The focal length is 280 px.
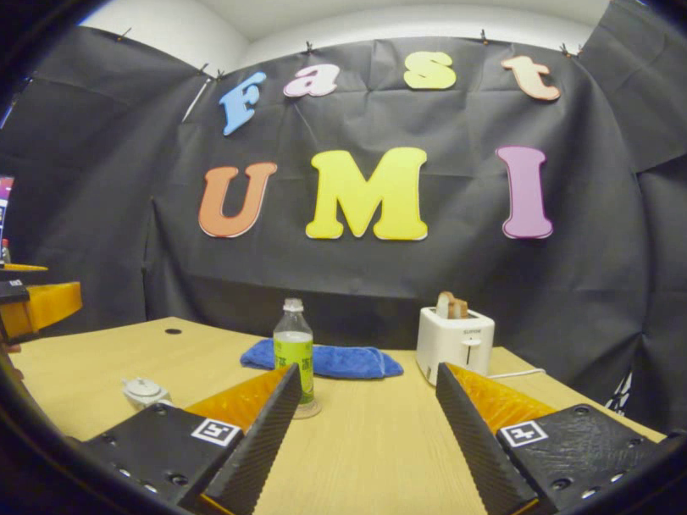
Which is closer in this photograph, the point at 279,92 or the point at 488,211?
the point at 488,211

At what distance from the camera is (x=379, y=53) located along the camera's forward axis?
83.8cm

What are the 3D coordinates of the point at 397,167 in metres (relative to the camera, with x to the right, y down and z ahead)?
(0.155, -0.300, 0.742)

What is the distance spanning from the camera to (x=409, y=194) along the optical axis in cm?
72.2

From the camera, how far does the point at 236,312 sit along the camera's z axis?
0.837 m

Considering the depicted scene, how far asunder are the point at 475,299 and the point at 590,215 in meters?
0.451

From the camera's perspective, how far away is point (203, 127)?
1047 mm

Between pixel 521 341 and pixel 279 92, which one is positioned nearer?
pixel 521 341

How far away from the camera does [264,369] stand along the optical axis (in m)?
0.549

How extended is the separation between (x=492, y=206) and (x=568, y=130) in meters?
0.437

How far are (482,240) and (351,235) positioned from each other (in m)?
0.360

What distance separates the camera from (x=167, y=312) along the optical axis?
0.952 metres

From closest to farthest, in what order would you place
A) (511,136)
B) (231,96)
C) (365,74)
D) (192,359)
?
(192,359) → (511,136) → (365,74) → (231,96)

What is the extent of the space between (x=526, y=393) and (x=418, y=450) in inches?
10.81

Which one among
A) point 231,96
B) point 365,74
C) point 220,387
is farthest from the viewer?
point 231,96

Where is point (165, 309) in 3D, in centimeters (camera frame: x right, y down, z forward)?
(-76.6, 25.5, 95.7)

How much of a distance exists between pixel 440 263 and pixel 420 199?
20.8 cm

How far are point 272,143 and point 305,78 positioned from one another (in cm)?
39.5

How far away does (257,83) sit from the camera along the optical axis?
1.005 m

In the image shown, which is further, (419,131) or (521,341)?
(419,131)

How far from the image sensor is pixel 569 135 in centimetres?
54.0

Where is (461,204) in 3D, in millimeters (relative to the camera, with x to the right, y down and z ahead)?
(318, -163, 674)

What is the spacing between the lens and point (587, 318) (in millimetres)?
511
